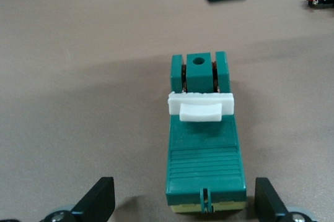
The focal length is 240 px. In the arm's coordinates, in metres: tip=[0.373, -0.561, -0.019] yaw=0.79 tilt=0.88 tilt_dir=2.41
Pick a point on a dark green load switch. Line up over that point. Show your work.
Dark green load switch: pixel (202, 153)
Going straight down, the gripper lands at: (184, 191)
Error right in the picture ≈ 0.015 m
Error up in the picture ≈ 0.005 m
Picture right, in the arm's axes = (cos(yaw), sin(yaw)) = (cos(0.79), sin(0.79)) = (0.704, 0.710)
Picture up, in the arm's axes = (-sin(yaw), cos(yaw)) = (-0.710, 0.704)
Move = error right · picture right + error up · picture up = 0.015 · (0.704, 0.710) + 0.005 · (-0.710, 0.704) = (0.007, 0.014) m
Target = tip + move = (0.373, -0.561) + (0.007, 0.014) = (0.380, -0.547) m
Length of the move = √(0.007² + 0.014²) = 0.016 m
Already lined up (within 0.02 m)? 0.016 < 0.02, so yes
